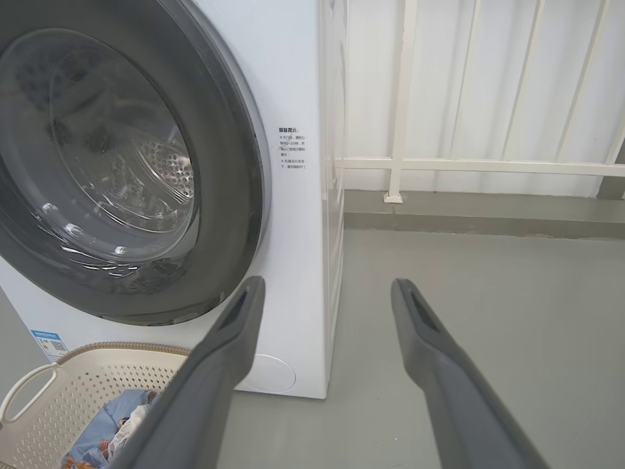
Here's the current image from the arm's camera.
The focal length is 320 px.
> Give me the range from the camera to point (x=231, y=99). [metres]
~0.295 metres
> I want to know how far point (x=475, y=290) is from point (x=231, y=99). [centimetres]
~80.5 centimetres
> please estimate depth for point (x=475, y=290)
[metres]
~0.855 metres
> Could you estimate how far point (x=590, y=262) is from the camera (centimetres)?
~93.6 centimetres
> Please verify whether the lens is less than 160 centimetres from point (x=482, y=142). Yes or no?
yes
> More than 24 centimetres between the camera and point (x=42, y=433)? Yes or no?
yes
